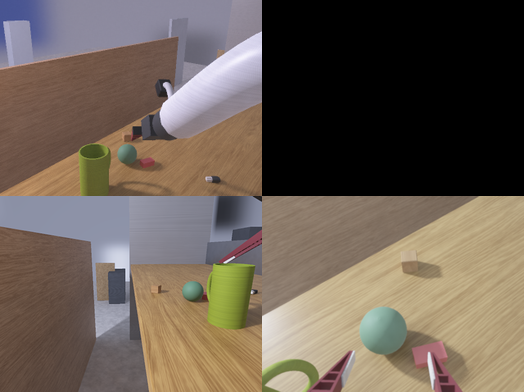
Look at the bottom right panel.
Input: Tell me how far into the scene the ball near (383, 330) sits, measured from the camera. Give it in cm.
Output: about 22.4 centimetres
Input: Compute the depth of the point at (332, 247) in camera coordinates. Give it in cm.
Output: about 74.2 centimetres
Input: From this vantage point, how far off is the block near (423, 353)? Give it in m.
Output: about 0.242 metres
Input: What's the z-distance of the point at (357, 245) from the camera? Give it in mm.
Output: about 800 millimetres
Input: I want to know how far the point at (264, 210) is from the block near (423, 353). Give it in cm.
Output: about 56.4 centimetres
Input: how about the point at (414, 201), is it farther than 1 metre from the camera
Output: no
